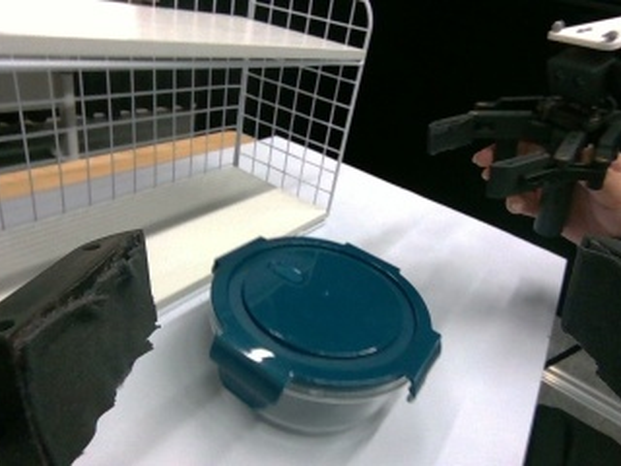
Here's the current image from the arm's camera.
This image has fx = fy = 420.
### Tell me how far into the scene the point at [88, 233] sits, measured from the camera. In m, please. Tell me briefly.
Estimated at 0.377 m.

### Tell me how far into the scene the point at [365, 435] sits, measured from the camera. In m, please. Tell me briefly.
Estimated at 0.274 m.

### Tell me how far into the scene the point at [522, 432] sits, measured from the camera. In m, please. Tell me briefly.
Estimated at 0.300 m.

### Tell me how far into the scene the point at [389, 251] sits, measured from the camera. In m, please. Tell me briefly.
Estimated at 0.488 m.

